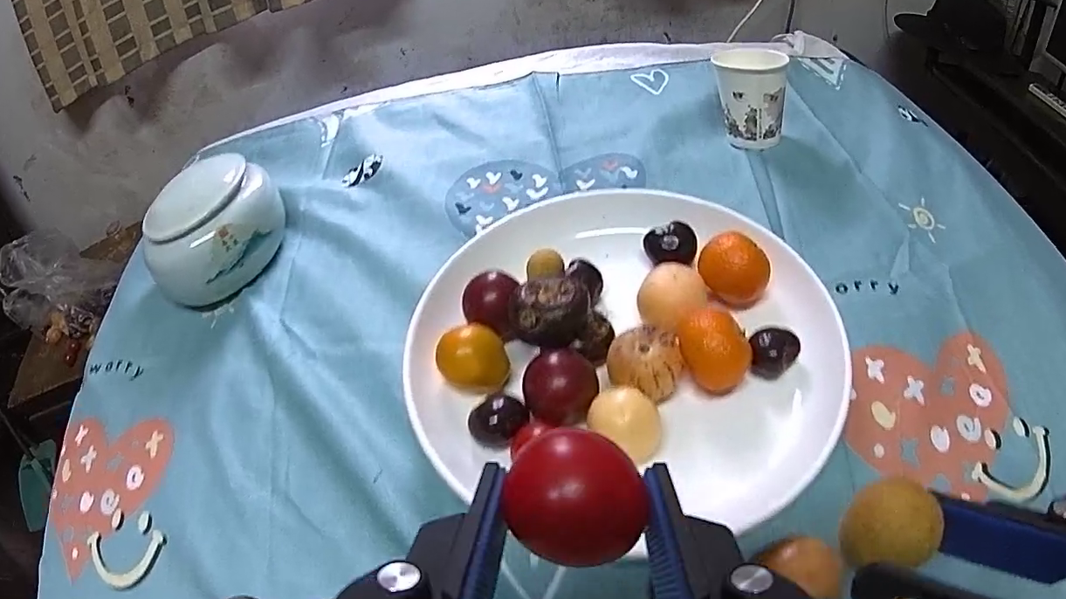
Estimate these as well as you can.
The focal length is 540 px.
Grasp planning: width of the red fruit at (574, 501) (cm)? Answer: 3.1 cm
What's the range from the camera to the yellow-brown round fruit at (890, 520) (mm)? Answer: 108 mm
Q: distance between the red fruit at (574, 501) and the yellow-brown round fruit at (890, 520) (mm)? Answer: 77 mm
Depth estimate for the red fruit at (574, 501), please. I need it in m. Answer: 0.103 m
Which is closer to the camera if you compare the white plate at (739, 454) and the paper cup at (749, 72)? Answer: the white plate
